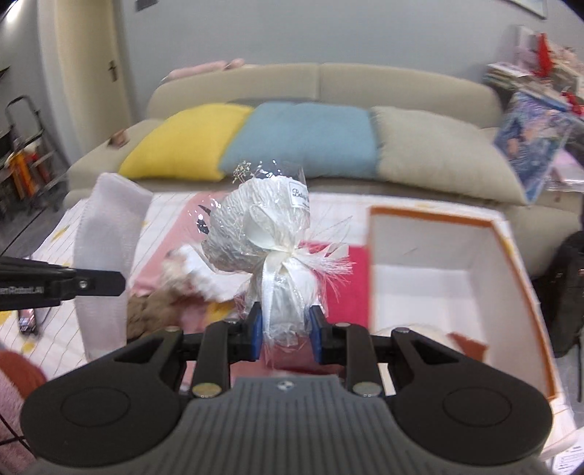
At what distance from the camera does the rust-brown scrap at x=468, y=345 appear?

~11.1 inches

Which would the camera see as farther away: the open box at x=456, y=252 or the cream ribbon at x=281, y=263?

the open box

Tell which is farther away: the spot at x=268, y=100 or the spot at x=169, y=278.

the spot at x=268, y=100

I need to know: is the spot at x=183, y=297 over 27 inches from the camera?

no

How far is the open box at x=456, y=252 located from the cream ribbon at x=281, y=263?

~15.3 inches

